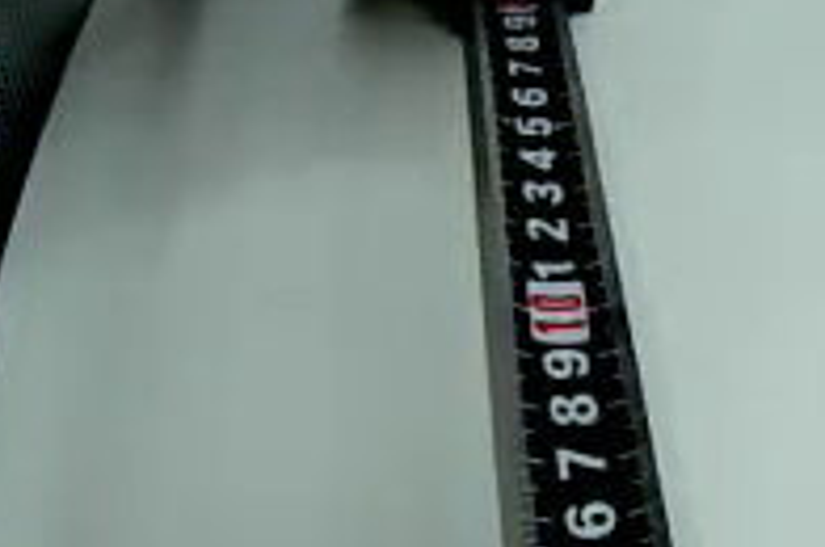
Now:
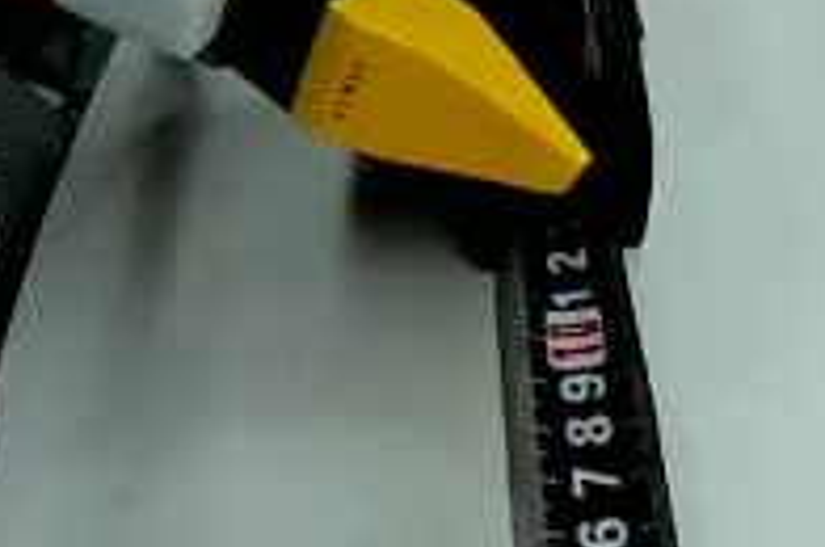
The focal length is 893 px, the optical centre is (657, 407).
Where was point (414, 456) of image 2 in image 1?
[397, 168]
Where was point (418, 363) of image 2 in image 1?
[402, 105]
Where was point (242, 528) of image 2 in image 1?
[249, 236]
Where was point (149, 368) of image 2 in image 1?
[172, 136]
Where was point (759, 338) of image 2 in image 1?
[685, 72]
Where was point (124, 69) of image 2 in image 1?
out of view
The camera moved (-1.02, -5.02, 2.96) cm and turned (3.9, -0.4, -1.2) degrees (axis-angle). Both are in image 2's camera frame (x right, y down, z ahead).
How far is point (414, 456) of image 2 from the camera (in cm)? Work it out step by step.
Match in image 1: (397, 168)
Lens distortion: too large to triangulate
Estimated depth: about 16.1 cm
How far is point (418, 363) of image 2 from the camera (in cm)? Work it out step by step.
Match in image 1: (402, 105)
Lens distortion: too large to triangulate
Estimated depth: about 17.1 cm
